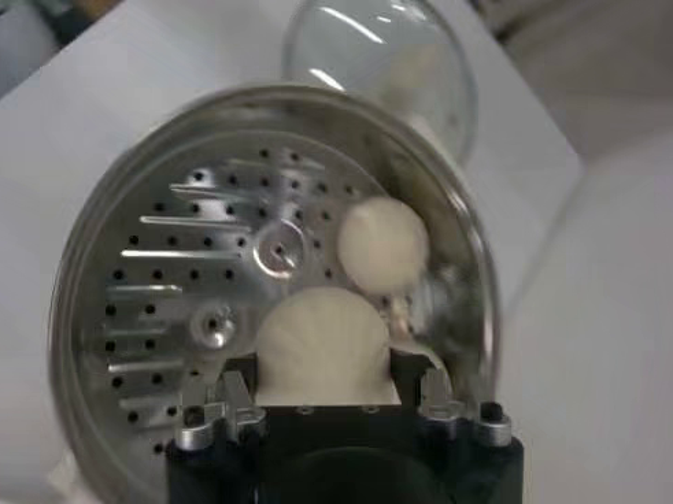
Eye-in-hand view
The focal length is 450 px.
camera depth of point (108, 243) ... 28.3 centimeters
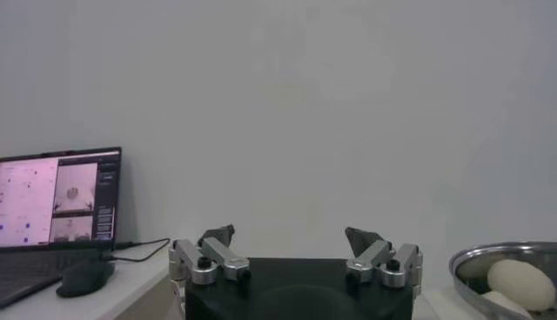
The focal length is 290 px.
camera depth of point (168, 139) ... 72.0 centimeters
